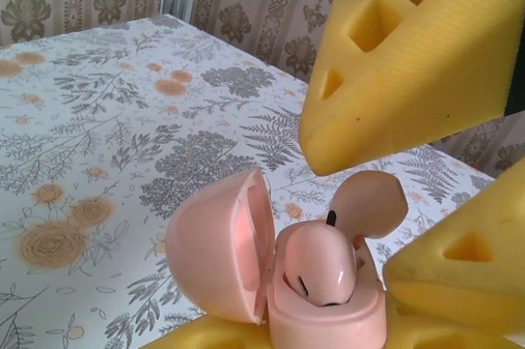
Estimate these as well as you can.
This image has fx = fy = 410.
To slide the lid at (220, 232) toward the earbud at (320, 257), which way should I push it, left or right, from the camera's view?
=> Right
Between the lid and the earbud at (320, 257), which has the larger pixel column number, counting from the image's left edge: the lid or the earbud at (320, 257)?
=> The earbud
